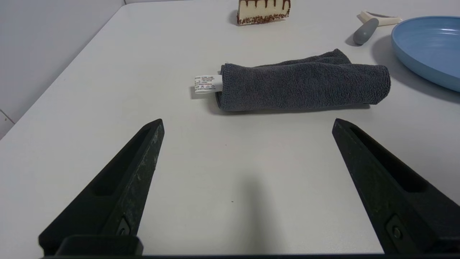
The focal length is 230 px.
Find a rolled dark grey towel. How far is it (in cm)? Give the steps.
Location: (302, 84)
Opposite edges: (195, 93), (388, 73)
Span in the image = sqrt((388 - 195)^2 + (93 - 73)^2) = 194 px
Actual span: about 20.4 cm
Depth = focal length * actual span / span in the image = 230 * 20.4 / 194 = 24.2 cm
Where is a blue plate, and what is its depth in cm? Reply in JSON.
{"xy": [413, 57], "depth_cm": 27.0}
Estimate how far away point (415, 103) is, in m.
0.255
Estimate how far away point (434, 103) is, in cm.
25.4
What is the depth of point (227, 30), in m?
0.409
